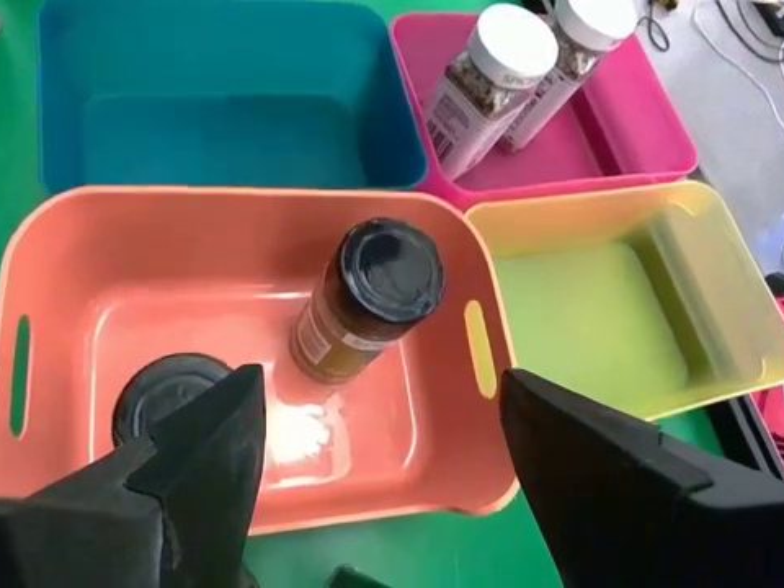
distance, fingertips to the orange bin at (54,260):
17.9 cm
